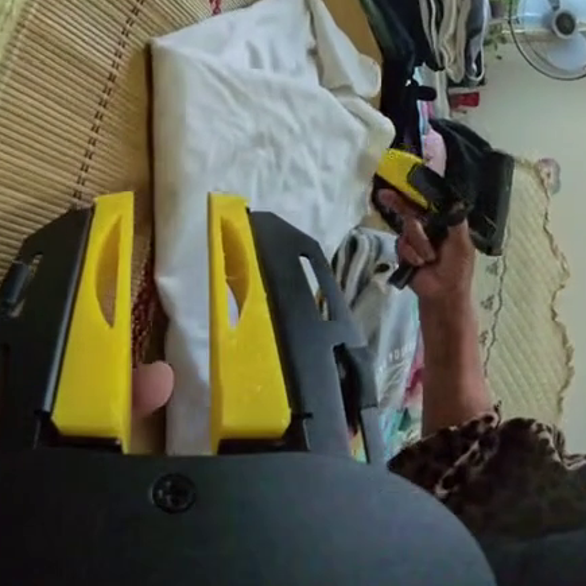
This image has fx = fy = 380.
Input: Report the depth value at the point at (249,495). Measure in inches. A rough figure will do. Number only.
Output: 2
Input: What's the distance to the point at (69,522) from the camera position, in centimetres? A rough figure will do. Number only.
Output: 4
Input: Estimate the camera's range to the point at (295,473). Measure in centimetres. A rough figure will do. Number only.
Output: 6
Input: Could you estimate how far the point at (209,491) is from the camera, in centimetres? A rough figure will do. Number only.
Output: 5
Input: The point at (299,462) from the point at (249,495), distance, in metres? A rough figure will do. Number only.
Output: 0.01
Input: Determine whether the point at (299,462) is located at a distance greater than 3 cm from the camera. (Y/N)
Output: Y
